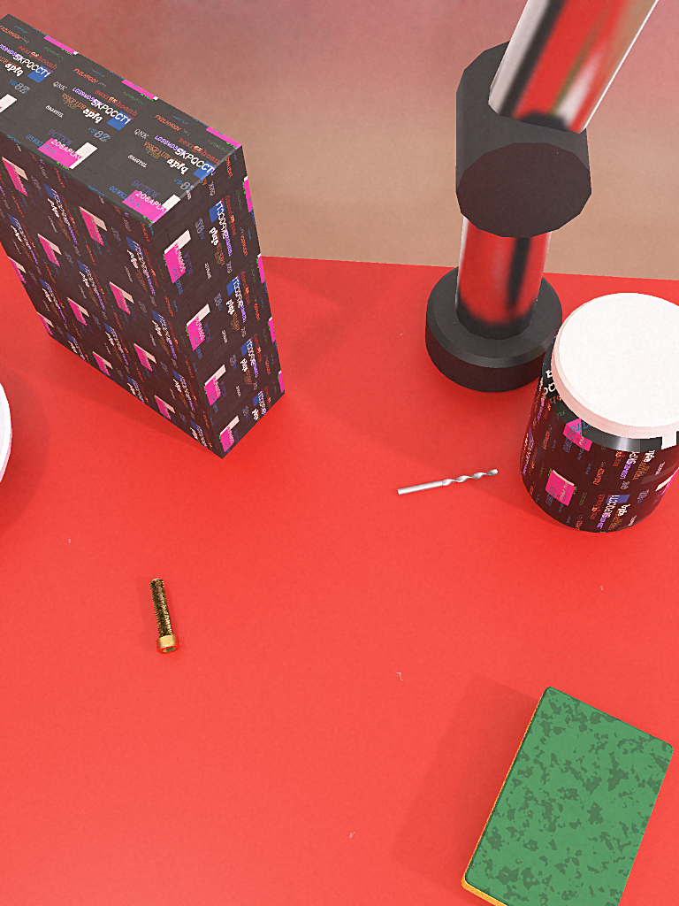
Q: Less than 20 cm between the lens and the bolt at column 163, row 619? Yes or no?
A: no
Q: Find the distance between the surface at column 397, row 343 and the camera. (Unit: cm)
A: I'd say 61.4 cm.
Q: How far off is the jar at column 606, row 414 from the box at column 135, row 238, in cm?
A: Best guess: 22.7 cm.
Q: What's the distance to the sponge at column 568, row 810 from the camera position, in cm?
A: It's roughly 44.5 cm from the lens.
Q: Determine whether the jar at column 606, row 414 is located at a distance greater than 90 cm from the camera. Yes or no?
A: no
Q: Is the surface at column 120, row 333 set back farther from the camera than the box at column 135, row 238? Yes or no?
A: yes
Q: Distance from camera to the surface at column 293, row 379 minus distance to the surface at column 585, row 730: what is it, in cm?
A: Approximately 14.2 cm.
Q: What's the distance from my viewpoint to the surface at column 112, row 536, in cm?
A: I'd say 55.7 cm.
